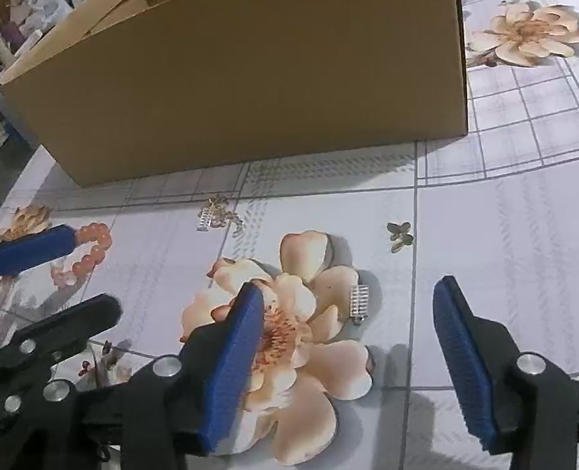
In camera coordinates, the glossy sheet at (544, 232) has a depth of 142 millimetres.
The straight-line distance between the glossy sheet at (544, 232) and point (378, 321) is 80 millimetres.
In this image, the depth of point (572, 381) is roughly 63 millimetres.
